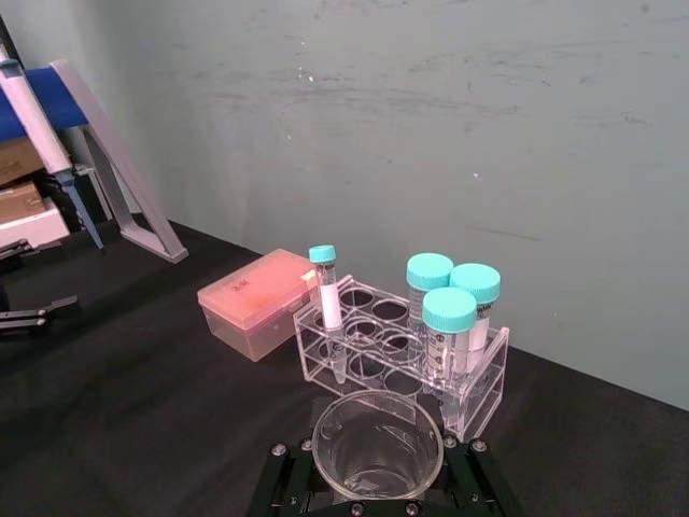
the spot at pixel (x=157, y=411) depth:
37.5 centimetres
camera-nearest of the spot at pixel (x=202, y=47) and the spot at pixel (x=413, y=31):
The spot at pixel (x=413, y=31)
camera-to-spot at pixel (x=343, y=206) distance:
86.5 centimetres
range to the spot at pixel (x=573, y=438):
31.3 centimetres
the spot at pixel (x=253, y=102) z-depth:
89.9 centimetres
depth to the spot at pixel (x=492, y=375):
32.1 centimetres
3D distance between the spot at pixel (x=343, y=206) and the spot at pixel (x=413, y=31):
35.3 centimetres
